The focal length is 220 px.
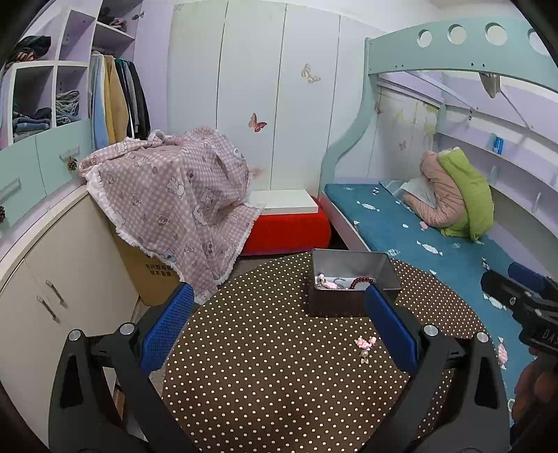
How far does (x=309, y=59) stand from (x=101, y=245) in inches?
64.04

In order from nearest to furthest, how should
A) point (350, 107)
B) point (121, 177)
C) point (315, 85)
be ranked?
1. point (121, 177)
2. point (315, 85)
3. point (350, 107)

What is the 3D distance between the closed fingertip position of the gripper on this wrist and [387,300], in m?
0.067

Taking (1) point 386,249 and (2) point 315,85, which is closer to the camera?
(1) point 386,249

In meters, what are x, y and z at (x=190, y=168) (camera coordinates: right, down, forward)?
(-0.335, -0.214, 0.744)

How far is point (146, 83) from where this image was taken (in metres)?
0.947

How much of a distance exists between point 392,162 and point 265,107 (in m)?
1.153

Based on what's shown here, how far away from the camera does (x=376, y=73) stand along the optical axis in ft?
3.568

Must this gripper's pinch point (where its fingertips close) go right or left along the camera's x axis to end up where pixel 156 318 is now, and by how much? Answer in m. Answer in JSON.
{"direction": "left", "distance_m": 0.051}

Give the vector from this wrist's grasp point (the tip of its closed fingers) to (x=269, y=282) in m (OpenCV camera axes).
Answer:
(-0.018, 0.071, 0.251)

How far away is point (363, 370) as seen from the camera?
232mm

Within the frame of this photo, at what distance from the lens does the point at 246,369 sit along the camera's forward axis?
0.235m

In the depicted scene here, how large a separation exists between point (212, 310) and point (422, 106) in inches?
82.23

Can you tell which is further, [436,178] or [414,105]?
[414,105]

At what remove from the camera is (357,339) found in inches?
10.99

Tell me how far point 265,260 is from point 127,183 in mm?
1021

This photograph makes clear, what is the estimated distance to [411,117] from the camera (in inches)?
55.77

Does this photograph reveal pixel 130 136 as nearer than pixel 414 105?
Yes

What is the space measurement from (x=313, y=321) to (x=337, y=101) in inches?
58.60

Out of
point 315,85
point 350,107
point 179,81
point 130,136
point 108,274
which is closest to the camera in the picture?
point 108,274

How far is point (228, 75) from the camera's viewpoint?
3.677ft

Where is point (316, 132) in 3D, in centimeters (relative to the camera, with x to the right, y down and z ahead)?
(27.0, -66.3, 142.3)

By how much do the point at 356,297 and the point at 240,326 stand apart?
0.588 feet

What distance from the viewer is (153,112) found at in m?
1.073

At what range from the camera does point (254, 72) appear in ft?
3.748

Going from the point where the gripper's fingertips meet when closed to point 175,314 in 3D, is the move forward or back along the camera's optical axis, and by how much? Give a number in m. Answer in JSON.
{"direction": "back", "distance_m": 0.043}

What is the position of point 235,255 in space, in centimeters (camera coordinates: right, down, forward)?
(-23.9, 17.4, 116.3)
